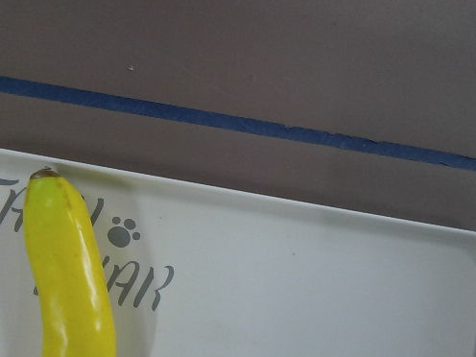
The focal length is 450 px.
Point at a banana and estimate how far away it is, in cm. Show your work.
Location: (79, 339)
Opposite edges: (38, 287), (105, 283)
Size in the image = √((105 − 38)² + (287 − 283)²) = 67 px
True size ≈ 3.5 cm
Depth = focal length × true size / size in the image = 450 × 3.5 / 67 = 23.5 cm
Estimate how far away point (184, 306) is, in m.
0.287
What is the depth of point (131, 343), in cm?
28.0
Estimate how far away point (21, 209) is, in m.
0.273
